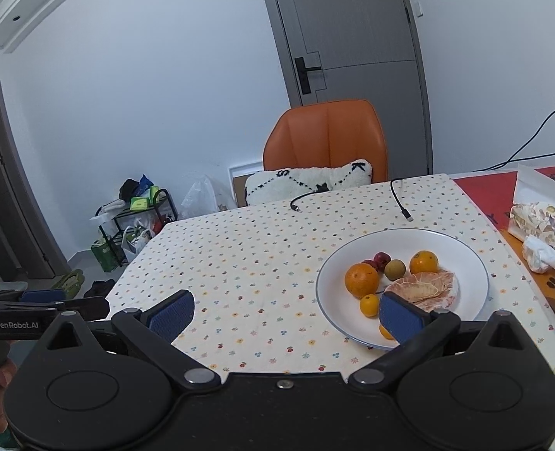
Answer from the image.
sensor-to-kiwi seen at x=394, y=269 distance: 13.6 inches
sensor-to-point at x=262, y=232 distance: 22.5 inches
sensor-to-peeled pomelo seen at x=424, y=291 distance: 11.5 inches
sensor-to-point at x=196, y=64 distance: 63.4 inches
sensor-to-point at x=253, y=83 distance: 65.3 inches
sensor-to-point at x=483, y=93 distance: 36.4 inches
distance camera to the point at x=368, y=337: 10.9 inches
the point at x=219, y=168 z distance from camera: 76.5 inches
